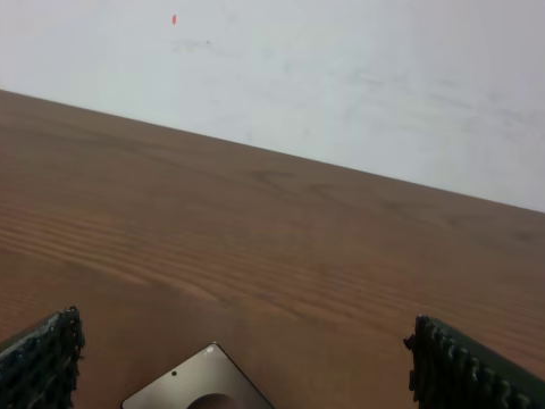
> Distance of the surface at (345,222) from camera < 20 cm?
No
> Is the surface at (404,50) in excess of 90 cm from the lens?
No
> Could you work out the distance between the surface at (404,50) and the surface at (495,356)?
About 54.5 cm, straight-line.
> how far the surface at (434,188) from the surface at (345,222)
That's roughly 24.5 cm.
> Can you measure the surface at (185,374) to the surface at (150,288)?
9.3 cm
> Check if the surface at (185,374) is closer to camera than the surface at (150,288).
Yes
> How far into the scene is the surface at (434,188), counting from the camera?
Depth: 63.4 cm.
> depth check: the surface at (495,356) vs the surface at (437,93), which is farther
The surface at (437,93) is further away.
